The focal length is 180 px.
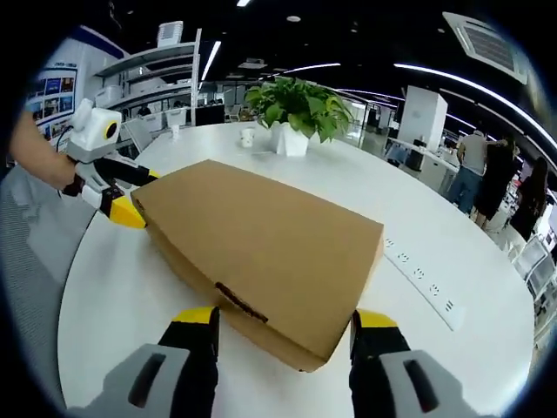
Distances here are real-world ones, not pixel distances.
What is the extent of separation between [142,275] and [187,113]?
2.37 m

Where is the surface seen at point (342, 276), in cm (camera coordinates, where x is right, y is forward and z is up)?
(3.9, 11.5, -3.5)

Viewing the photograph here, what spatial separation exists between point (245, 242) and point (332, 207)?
97 millimetres

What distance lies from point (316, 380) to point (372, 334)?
0.11 m

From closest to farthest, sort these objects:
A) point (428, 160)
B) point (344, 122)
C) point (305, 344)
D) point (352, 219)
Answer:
point (305, 344) < point (352, 219) < point (344, 122) < point (428, 160)

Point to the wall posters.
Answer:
(52, 96)

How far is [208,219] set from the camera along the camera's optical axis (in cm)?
15.1

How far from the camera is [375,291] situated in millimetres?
219

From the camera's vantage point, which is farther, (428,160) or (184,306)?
(428,160)

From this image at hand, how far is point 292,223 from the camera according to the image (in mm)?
157

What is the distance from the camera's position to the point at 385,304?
0.20 m

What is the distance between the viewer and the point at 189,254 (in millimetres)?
118

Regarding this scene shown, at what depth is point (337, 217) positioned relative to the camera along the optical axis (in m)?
0.17

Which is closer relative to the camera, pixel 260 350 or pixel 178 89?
pixel 260 350

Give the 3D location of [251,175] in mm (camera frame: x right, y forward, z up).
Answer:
(-42, 229, 63)

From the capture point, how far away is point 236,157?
602 millimetres

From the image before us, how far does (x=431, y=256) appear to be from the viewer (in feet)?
0.92

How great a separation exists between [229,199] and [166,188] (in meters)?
0.10
